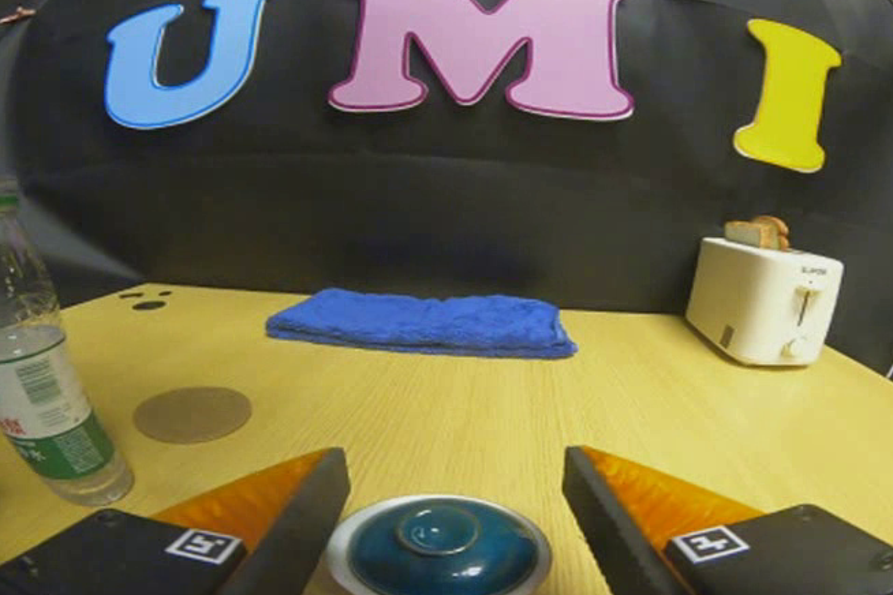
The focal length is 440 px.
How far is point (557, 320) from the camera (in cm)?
56.9
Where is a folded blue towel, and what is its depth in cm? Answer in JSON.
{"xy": [423, 322], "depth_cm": 53.7}
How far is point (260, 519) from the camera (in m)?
0.090
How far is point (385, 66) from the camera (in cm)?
50.9
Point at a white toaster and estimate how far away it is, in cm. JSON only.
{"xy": [765, 299], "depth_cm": 41.2}
